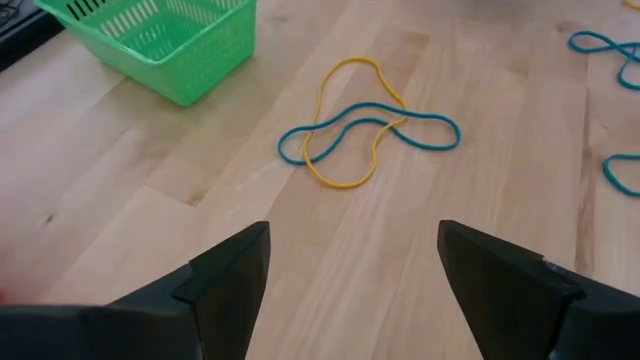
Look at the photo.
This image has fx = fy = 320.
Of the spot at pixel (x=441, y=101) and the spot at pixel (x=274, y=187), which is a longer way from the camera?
the spot at pixel (x=441, y=101)
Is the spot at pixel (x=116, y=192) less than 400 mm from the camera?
yes
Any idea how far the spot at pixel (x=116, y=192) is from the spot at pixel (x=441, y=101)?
approximately 258 mm
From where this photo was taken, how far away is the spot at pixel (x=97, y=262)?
approximately 200 mm
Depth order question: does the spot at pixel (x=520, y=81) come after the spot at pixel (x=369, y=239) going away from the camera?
yes
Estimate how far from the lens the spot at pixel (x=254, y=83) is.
approximately 284 mm
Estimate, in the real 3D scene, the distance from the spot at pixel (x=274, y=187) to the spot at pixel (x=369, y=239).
approximately 74 mm
